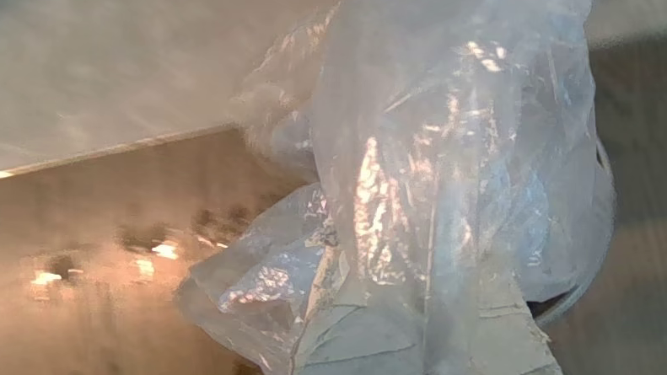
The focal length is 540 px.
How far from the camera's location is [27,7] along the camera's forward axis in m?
0.82

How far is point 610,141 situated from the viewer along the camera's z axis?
64.1 centimetres

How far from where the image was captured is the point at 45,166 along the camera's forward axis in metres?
0.82

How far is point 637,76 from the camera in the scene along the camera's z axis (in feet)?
2.08

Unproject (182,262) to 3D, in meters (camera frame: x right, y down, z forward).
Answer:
(-0.214, 0.107, 0.776)

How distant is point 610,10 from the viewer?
63.7cm

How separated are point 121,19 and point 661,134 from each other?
0.73 m

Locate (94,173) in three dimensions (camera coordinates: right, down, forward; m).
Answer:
(-0.347, -0.020, 0.803)

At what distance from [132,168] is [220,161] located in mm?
136

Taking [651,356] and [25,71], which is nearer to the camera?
[651,356]

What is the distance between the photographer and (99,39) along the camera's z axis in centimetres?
79.6

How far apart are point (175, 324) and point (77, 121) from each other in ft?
1.08

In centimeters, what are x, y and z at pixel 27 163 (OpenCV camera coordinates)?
(-45.9, -3.5, 83.1)

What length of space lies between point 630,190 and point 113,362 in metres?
0.75

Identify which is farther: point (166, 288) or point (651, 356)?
point (166, 288)

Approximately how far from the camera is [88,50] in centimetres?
80.1

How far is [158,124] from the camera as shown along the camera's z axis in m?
0.78

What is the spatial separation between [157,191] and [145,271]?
118mm

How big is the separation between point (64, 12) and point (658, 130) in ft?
2.70

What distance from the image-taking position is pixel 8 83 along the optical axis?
2.739ft
